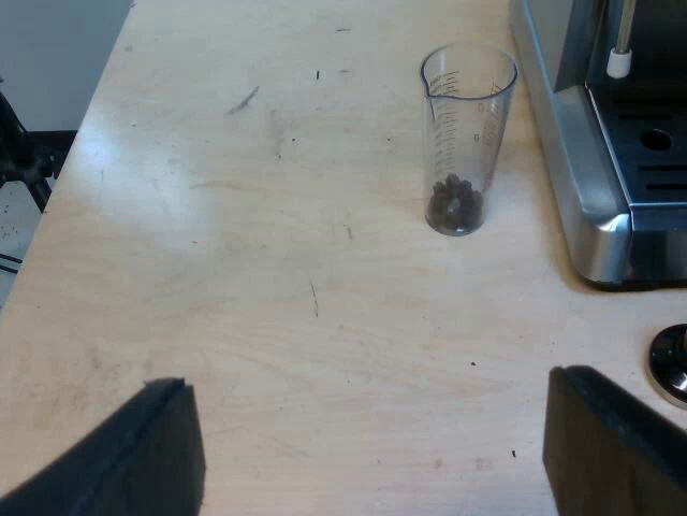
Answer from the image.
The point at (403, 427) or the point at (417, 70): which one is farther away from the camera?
point at (417, 70)

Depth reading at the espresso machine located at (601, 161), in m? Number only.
0.386

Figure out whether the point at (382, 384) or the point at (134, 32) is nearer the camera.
point at (382, 384)

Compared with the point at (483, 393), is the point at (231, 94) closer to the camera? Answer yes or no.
no

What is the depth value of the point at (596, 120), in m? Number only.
0.410

